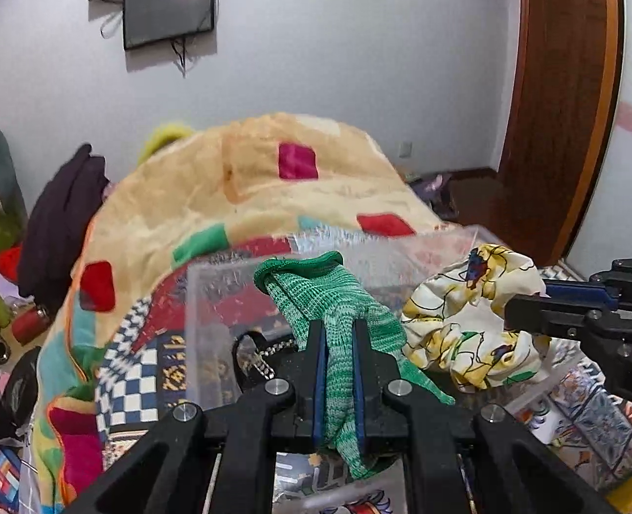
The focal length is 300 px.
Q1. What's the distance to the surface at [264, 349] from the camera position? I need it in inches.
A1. Close to 7.5in.

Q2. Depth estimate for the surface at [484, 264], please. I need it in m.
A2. I'd say 0.162m.

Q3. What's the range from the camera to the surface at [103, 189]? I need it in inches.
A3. About 24.6in.

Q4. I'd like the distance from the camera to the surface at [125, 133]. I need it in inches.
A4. Estimated at 43.2in.

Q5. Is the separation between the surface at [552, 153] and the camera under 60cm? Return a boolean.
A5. false

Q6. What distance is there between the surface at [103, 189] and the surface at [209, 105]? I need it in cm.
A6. It's about 75.9cm.

